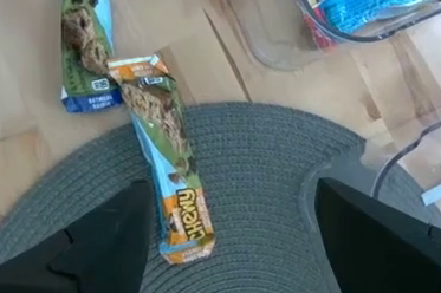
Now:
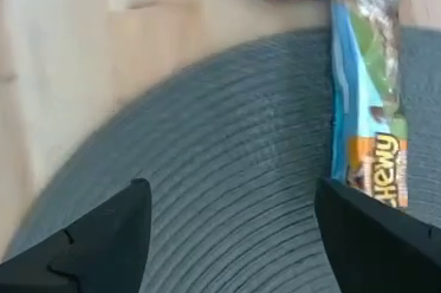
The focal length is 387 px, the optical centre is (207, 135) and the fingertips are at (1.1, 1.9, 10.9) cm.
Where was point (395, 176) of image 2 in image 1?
[198, 214]
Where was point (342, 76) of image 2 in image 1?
[147, 156]
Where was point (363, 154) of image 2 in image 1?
[171, 207]
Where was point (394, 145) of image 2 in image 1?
[192, 195]
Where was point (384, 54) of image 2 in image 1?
[169, 137]
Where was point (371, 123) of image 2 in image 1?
[171, 185]
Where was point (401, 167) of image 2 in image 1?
[201, 206]
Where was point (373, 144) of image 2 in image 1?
[176, 199]
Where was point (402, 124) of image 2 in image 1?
[195, 178]
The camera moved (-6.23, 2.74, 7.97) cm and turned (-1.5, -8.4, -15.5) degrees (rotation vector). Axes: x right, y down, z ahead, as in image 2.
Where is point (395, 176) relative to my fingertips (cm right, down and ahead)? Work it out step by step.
Match in image 1: (198, 214)
Lens distortion: small
With the camera's turn undone = (198, 214) rotated by (1.5, 8.4, 15.5) degrees = (235, 206)
Shift in x = 235 − 395 = -160 px
Pixels from centre = 235 − 207 = 28 px
Depth = (focal length × move right − pixels from centre × move ahead) / shift = (387 × (-6.23) − 28 × 7.97) / (-160) = (-2411.01 − 223.16) / (-160) = -2634.17 / (-160) = 16.5 cm
Right of the camera = (x − centre x) × depth / focal length = (395 − 207) × 16.5 / 387 = 8.0 cm
Down from the camera = (y − centre y) × depth / focal length = (176 − 135) × 16.5 / 387 = 1.7 cm
Offset = (right, down, depth) − fingertips = (8.0, 1.7, 16.5) − (1.1, 1.9, 10.9) = (6.9, -0.2, 5.6) cm
Between the fingers? no
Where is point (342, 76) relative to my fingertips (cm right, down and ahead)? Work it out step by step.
Match in image 1: (147, 156)
Lens distortion: small
With the camera's turn undone = (147, 156) rotated by (1.5, 8.4, 15.5) degrees = (202, 137)
Shift in x = 202 − 342 = -140 px
Pixels from centre = 202 − 207 = -5 px
Depth = (focal length × move right − pixels from centre × move ahead) / shift = (387 × (-6.23) − (-5) × 7.97) / (-140) = (-2411.01 − (-39.85)) / (-140) = -2371.16 / (-140) = 16.9 cm
Right of the camera = (x − centre x) × depth / focal length = (342 − 207) × 16.9 / 387 = 5.9 cm
Down from the camera = (y − centre y) × depth / focal length = (76 − 135) × 16.9 / 387 = -2.6 cm
Offset = (right, down, depth) − fingertips = (5.9, -2.6, 16.9) − (1.1, 1.9, 10.9) = (4.8, -4.5, 6.0) cm
Between the fingers? no
